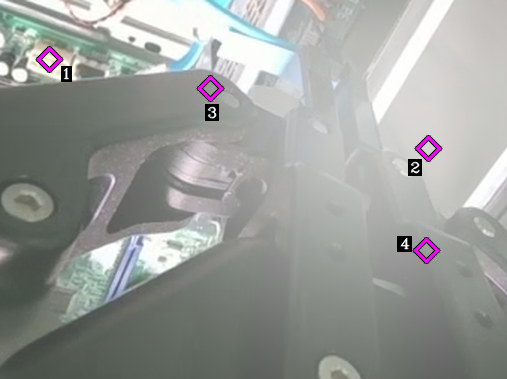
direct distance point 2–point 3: 17 centimeters.
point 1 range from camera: 29 centimeters.
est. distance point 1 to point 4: 25 centimeters.
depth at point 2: 26 centimeters.
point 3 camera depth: 11 centimeters.
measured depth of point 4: 10 centimeters.
